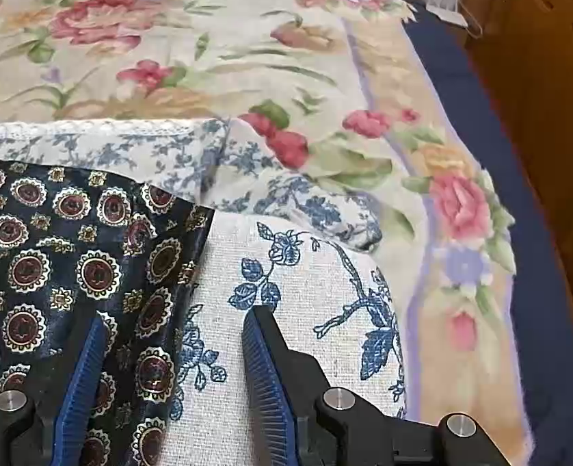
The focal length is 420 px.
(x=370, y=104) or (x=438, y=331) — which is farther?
(x=370, y=104)

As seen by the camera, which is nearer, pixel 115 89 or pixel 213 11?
pixel 115 89

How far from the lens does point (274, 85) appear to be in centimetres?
68.0

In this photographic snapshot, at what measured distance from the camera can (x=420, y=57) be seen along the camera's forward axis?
843 millimetres

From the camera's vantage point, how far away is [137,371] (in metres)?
0.112

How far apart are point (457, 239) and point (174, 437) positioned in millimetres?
502

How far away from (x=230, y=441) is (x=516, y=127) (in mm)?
1552

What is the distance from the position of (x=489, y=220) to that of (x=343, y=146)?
0.243 m

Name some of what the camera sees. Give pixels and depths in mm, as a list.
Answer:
- floral bedspread [184,48]: 730 mm
- pale blue-flowered cloth [115,144]: 517 mm

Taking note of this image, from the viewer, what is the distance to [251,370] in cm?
11.2

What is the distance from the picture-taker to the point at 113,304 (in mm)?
124

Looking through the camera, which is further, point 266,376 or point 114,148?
point 114,148

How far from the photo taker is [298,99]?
66.3 cm

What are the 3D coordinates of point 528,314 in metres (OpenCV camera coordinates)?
(0.328, 0.106, 0.483)

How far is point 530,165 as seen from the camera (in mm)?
1251

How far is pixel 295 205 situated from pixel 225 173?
0.322ft

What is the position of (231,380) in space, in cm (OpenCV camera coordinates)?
(-1.4, 4.3, 11.7)

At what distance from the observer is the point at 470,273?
0.504 meters
